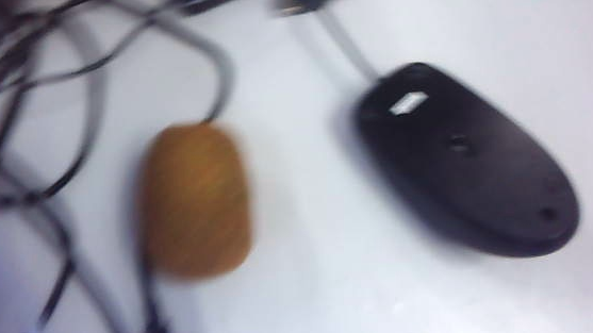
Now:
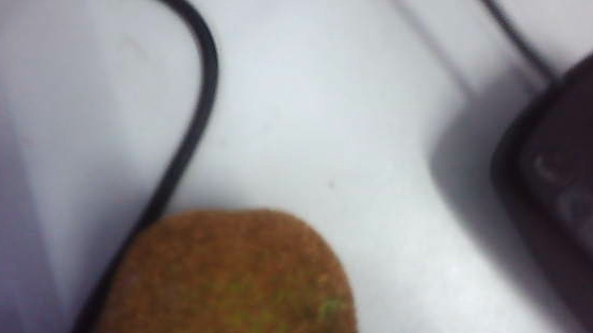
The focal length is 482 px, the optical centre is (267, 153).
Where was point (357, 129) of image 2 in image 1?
[292, 106]
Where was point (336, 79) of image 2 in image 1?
[283, 85]
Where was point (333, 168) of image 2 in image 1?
[280, 123]
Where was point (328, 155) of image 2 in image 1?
[278, 117]
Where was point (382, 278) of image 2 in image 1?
[301, 171]
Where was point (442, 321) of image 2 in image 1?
[329, 191]
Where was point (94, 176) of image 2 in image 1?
[170, 122]
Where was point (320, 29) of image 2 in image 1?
[277, 64]
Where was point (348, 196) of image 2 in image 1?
[287, 135]
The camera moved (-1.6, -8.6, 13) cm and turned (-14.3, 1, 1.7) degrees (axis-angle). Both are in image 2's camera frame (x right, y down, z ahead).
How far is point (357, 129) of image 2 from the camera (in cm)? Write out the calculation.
Same point in image 1: (292, 106)
Lens distortion: small
With the camera's turn undone = (292, 106) rotated by (14.3, -1, -1.7) degrees = (281, -22)
Disparity in y = -22 − 129 = -151 px
Pixels from centre = -22 − 153 = -175 px
Depth = (focal length × move down − pixels from centre × move ahead) ÷ disparity = (482 × (-8.6) − (-175) × 13) ÷ (-151) = (-4145.2 − (-2275)) ÷ (-151) = -1870.2 ÷ (-151) = 12.4 cm
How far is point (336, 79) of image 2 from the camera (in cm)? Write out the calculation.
Same point in image 1: (283, 85)
Lens distortion: small
With the camera's turn undone = (283, 85) rotated by (14.3, -1, -1.7) degrees = (271, -45)
Disparity in y = -45 − 79 = -124 px
Pixels from centre = -45 − 153 = -198 px
Depth = (focal length × move down − pixels from centre × move ahead) ÷ disparity = (482 × (-8.6) − (-198) × 13) ÷ (-124) = (-4145.2 − (-2574)) ÷ (-124) = -1571.2 ÷ (-124) = 12.7 cm
